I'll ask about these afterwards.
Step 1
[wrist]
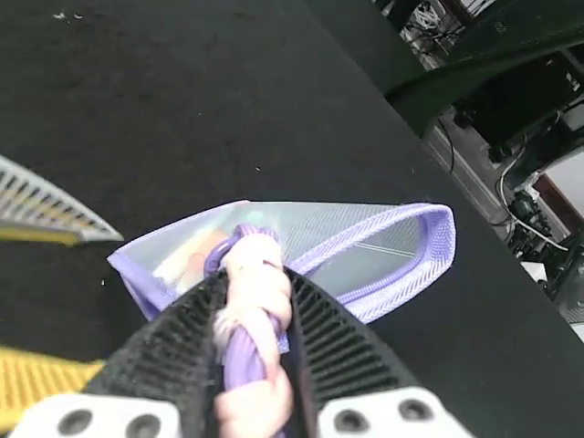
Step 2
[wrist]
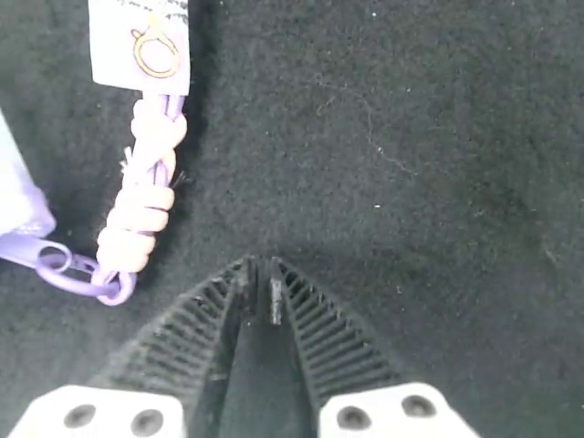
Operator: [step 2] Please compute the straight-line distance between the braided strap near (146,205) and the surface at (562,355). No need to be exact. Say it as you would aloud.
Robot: one hundred fifty-five millimetres
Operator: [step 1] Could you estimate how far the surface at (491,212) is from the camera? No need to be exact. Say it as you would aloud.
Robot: one thousand six hundred fourteen millimetres
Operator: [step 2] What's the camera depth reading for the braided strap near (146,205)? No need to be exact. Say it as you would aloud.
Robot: one hundred twenty-four millimetres
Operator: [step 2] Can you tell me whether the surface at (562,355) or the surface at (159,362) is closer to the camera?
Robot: the surface at (159,362)
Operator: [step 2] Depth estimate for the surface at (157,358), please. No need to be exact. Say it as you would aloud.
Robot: eighty-eight millimetres
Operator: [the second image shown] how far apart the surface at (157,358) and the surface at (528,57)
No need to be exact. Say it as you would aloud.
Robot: one hundred sixty-two millimetres
